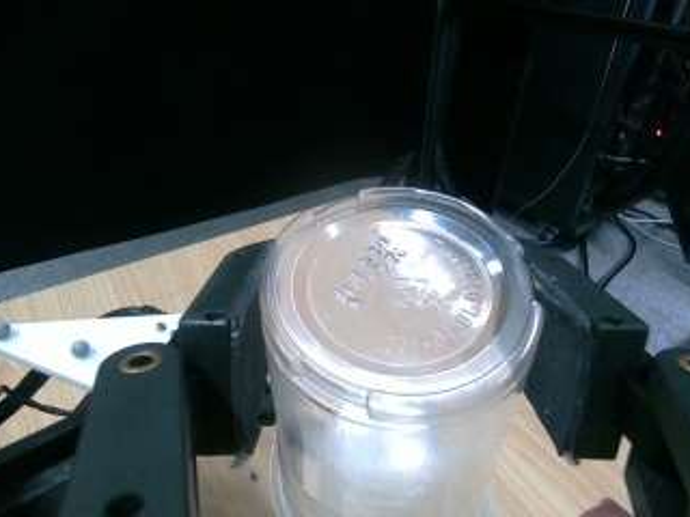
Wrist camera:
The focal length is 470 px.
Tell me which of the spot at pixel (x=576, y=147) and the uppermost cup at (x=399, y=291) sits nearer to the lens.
The uppermost cup at (x=399, y=291)

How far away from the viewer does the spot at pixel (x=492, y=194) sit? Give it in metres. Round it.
1.54 metres

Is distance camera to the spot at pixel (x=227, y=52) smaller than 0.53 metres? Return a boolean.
False

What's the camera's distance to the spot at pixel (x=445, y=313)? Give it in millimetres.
78 millimetres

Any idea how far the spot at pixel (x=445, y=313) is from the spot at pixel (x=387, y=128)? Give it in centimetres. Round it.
143 centimetres

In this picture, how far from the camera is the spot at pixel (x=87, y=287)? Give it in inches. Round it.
20 inches

